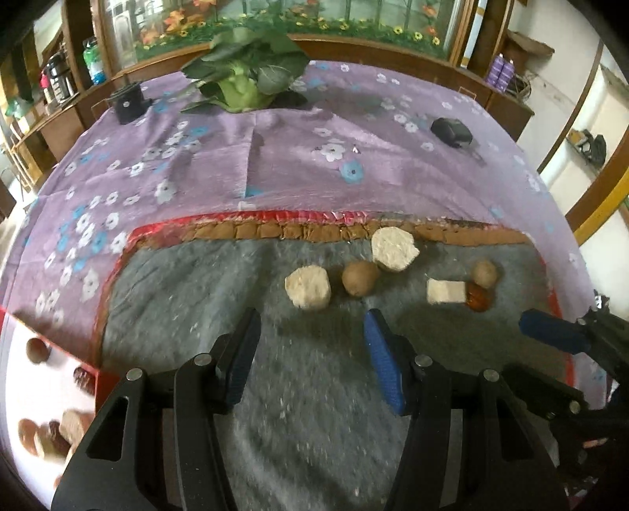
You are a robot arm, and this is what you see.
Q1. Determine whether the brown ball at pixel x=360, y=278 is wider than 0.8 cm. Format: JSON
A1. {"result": true}

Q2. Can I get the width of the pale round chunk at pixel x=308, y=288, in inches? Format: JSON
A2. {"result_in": 0.9}

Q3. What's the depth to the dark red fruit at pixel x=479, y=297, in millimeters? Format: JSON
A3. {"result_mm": 135}

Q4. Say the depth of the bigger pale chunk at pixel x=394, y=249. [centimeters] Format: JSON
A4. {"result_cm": 14.3}

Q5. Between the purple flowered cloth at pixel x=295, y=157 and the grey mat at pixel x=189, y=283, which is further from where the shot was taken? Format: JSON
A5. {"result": "purple flowered cloth"}

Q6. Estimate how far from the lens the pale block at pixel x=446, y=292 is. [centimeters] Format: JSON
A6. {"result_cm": 12.9}

